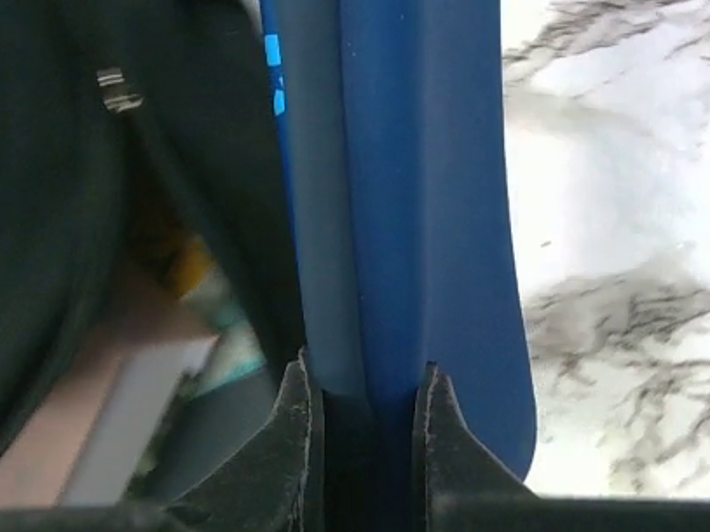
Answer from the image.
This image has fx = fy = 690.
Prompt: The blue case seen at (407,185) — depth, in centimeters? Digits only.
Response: 11.9

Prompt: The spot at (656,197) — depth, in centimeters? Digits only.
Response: 25.0

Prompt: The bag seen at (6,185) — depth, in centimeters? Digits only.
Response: 21.3

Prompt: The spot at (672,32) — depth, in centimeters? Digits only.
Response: 24.6

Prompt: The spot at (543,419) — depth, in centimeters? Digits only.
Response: 27.2

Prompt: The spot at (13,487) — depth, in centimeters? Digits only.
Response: 24.3

